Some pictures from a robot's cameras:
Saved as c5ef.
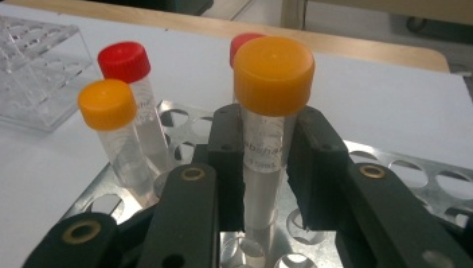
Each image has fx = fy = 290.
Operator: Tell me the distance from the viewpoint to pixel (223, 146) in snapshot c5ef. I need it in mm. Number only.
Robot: 78
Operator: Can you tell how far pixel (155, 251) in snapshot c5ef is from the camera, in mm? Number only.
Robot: 52
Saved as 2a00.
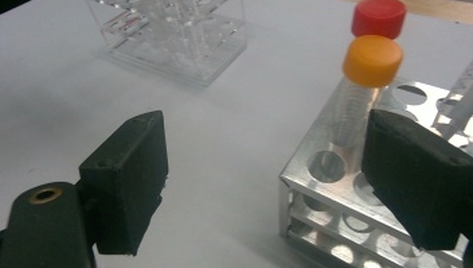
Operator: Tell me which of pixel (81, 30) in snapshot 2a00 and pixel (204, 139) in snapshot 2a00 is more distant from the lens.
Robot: pixel (81, 30) in snapshot 2a00
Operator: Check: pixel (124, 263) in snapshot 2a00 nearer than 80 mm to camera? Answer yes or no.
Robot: No
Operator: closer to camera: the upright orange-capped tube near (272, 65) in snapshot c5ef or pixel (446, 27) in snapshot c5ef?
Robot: upright orange-capped tube near (272, 65) in snapshot c5ef
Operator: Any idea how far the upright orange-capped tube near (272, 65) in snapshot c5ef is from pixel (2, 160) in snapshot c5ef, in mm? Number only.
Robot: 292
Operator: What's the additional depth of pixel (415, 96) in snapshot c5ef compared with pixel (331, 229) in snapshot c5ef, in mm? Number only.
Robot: 232
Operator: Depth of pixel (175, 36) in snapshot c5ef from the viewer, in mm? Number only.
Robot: 423
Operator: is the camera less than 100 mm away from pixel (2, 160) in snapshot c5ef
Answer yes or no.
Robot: No
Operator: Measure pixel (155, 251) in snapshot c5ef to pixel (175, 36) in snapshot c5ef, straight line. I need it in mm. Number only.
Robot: 411
